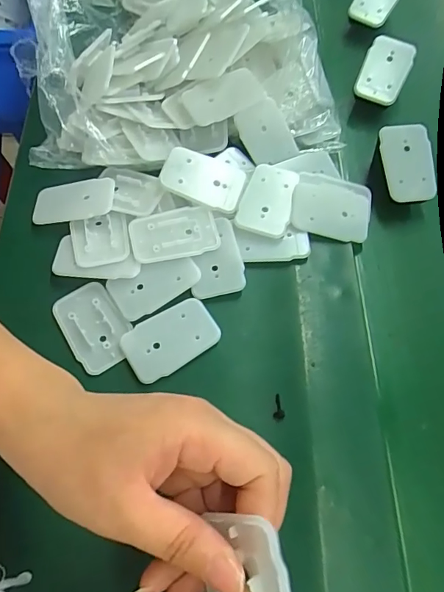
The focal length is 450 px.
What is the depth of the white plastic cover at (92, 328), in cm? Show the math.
Edges: (72, 291), (117, 363)
True size ≈ 6.4 cm
Apparent size = √((117 − 72)² + (363 − 291)²) = 85 px
Depth = focal length × true size / apparent size = 450 × 6.4 / 85 = 33.9 cm
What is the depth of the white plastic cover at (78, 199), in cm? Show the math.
Edges: (33, 211), (114, 195)
True size ≈ 6.9 cm
Apparent size = √((114 − 33)² + (211 − 195)²) = 83 px
Depth = focal length × true size / apparent size = 450 × 6.9 / 83 = 37.4 cm
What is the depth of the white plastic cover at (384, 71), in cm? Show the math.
Edges: (397, 39), (372, 102)
True size ≈ 6.5 cm
Apparent size = √((397 − 372)² + (102 − 39)²) = 68 px
Depth = focal length × true size / apparent size = 450 × 6.5 / 68 = 43.0 cm
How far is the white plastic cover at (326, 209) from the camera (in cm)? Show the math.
Edges: (292, 200), (369, 221)
True size ≈ 6.6 cm
Apparent size = √((369 − 292)² + (221 − 200)²) = 80 px
Depth = focal length × true size / apparent size = 450 × 6.6 / 80 = 37.1 cm
